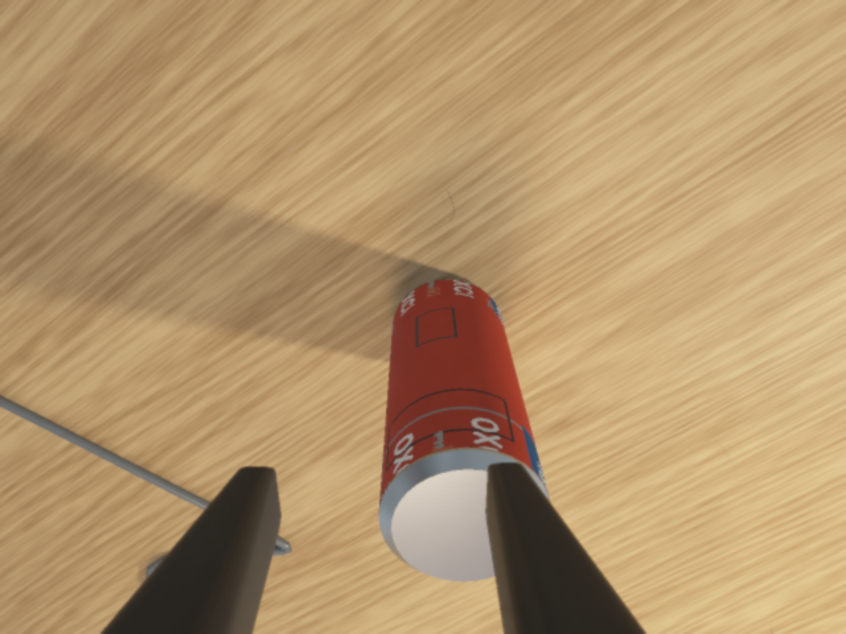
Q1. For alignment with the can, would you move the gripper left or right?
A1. right

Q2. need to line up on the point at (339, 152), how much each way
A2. left by 2.6 cm; up by 0.5 cm

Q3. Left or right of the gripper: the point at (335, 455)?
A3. left

